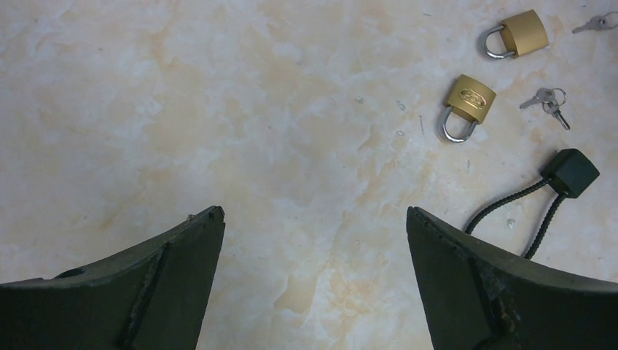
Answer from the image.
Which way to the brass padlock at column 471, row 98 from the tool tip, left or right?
Right
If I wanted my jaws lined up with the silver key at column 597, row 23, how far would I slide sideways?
27.3 cm right
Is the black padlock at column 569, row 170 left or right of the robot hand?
Right
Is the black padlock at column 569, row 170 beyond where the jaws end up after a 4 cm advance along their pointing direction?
Yep
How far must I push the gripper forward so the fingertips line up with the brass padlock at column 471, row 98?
14.7 cm
